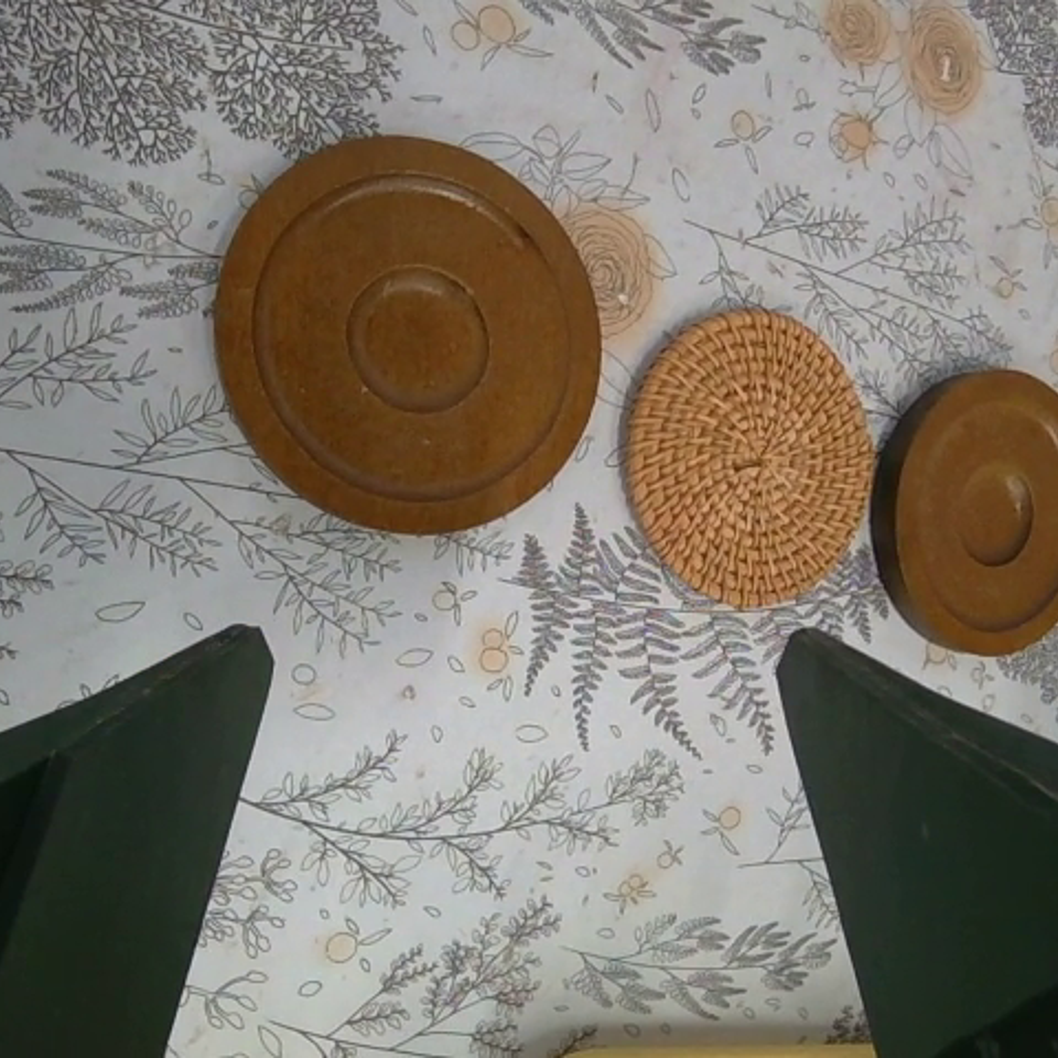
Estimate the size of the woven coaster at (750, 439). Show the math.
Physical size ≈ 9.7 cm
Edges: (713, 317), (784, 600)
Apparent size = √((784 − 713)² + (600 − 317)²) = 292 px
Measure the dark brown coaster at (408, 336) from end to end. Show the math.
Physical size ≈ 10.7 cm
Edges: (408, 139), (408, 532)
Apparent size = 532 − 139 = 393 px
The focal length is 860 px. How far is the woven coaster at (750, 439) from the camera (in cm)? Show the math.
Distance from the camera = focal length × physical size ÷ apparent size = 860 × 9.7 ÷ 292 = 28.6 cm
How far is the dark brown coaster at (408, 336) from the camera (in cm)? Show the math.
Distance from the camera = focal length × physical size ÷ apparent size = 860 × 10.7 ÷ 393 = 23.4 cm
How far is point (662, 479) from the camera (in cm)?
27.1
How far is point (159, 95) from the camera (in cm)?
21.8
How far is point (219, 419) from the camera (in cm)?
22.7
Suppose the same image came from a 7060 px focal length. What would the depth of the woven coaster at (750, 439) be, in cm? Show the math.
Distance from the camera = focal length × physical size ÷ apparent size = 7060 × 9.7 ÷ 292 = 234.5 cm
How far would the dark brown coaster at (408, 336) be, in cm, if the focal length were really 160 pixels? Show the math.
Distance from the camera = focal length × physical size ÷ apparent size = 160 × 10.7 ÷ 393 = 4.4 cm
